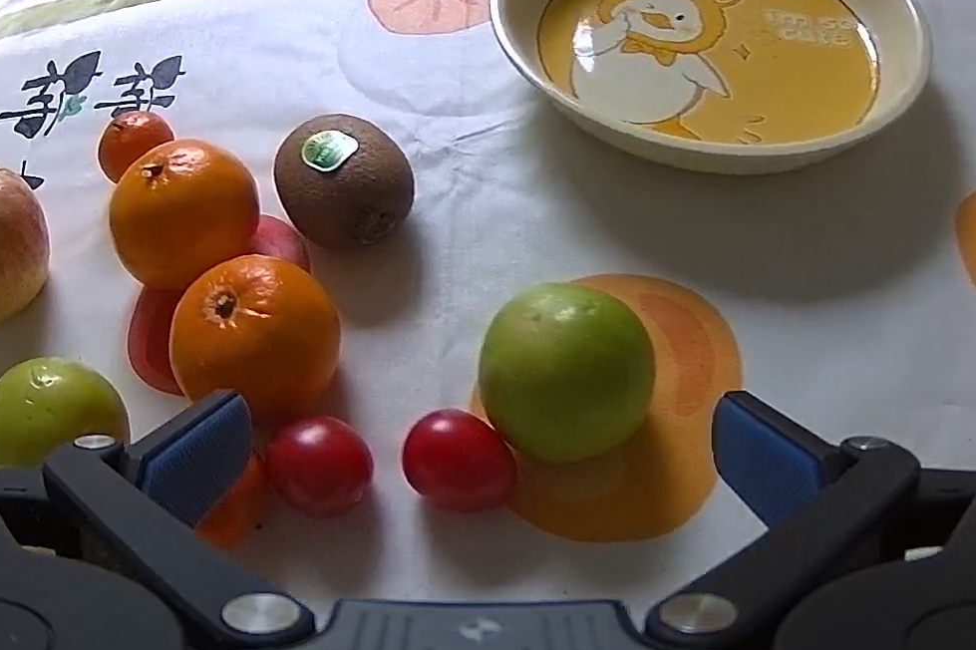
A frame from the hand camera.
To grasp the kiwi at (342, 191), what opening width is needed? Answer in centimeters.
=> 4.9 centimeters
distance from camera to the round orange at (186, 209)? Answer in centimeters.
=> 25.8 centimeters
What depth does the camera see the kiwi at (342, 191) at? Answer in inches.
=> 10.4 inches
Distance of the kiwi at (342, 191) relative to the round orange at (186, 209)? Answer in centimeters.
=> 5.8 centimeters
